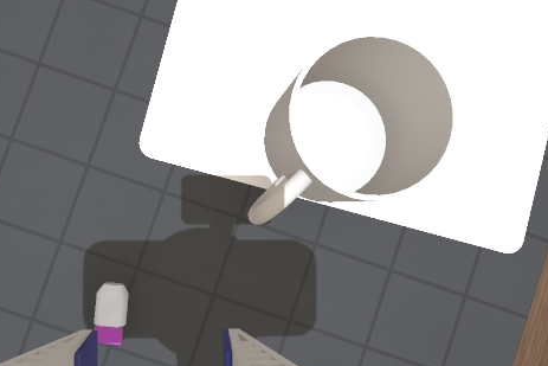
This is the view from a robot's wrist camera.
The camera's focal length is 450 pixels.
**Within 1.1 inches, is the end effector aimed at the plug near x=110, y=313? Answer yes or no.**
No.

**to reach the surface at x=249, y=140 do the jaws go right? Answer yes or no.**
Yes.

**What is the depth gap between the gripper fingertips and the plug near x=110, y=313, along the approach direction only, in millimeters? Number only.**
140

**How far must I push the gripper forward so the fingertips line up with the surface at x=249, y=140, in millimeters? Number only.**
160

